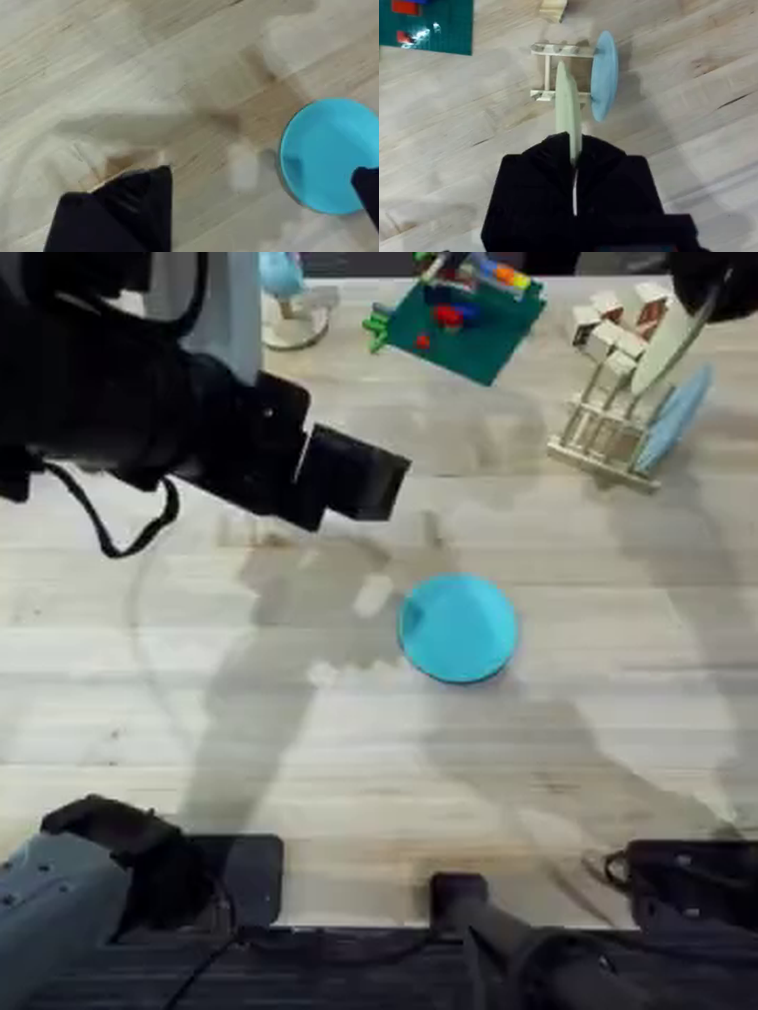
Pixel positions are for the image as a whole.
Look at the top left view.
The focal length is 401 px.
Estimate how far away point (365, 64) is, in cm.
41.2
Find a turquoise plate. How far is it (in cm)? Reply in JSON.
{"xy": [331, 152], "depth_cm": 40.1}
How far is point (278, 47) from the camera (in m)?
0.405
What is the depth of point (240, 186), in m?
0.396
